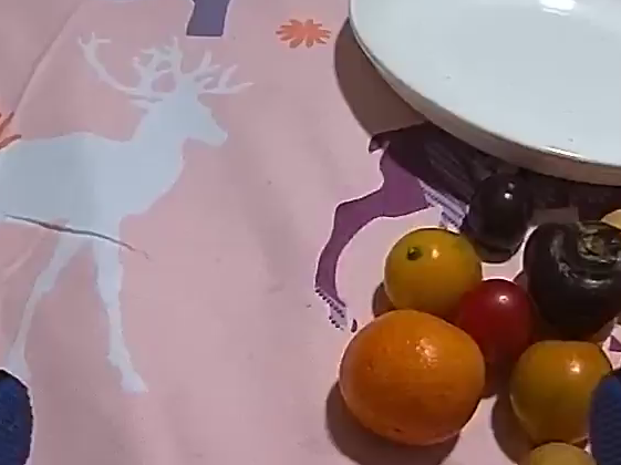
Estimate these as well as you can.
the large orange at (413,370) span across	0.05 metres.
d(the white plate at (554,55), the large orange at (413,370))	0.27 metres.
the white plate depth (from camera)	0.39 metres.
